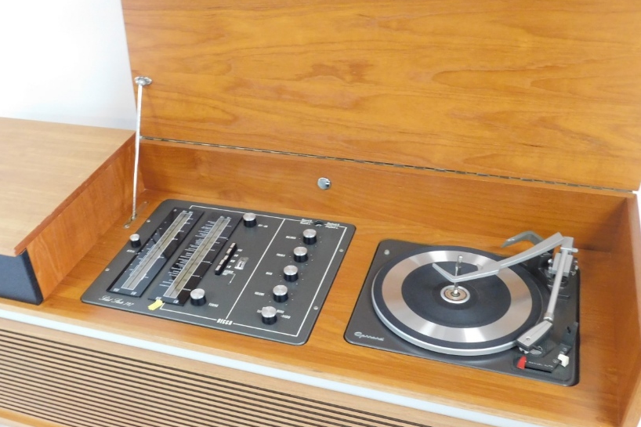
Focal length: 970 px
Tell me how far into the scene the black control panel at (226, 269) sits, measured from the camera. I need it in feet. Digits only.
5.0
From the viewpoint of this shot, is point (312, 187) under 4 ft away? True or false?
False
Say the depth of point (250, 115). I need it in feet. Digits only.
5.1
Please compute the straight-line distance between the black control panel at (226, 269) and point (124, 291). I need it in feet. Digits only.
0.5
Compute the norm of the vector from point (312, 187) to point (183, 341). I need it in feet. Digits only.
1.2
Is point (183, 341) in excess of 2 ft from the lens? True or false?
True
